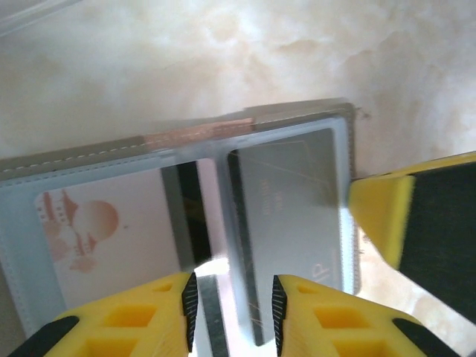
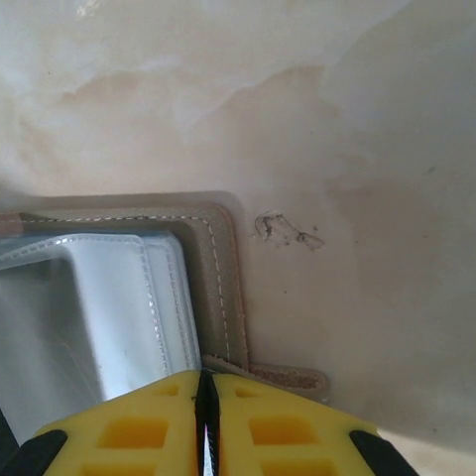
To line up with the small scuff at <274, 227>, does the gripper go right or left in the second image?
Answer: right
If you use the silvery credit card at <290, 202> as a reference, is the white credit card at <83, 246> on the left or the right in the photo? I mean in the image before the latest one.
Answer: left
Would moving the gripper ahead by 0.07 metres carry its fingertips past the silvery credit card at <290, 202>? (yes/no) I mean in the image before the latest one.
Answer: yes
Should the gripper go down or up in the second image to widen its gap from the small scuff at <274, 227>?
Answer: down
